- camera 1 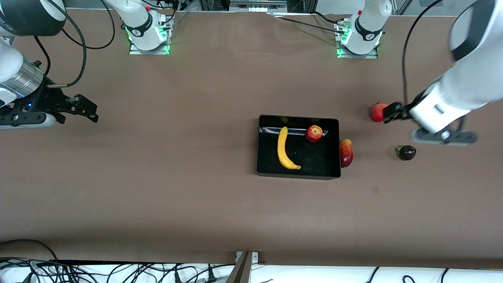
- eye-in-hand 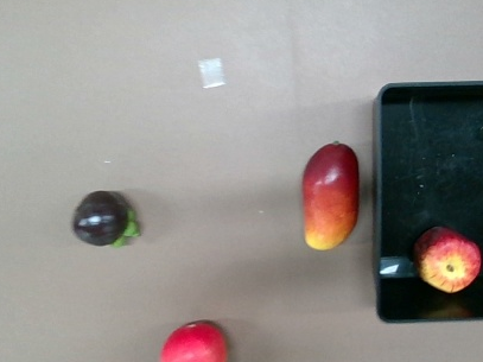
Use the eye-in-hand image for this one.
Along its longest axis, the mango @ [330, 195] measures 11.5 cm.
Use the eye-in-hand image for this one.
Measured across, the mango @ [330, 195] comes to 6.2 cm.
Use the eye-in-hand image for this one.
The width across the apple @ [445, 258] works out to 7.6 cm.
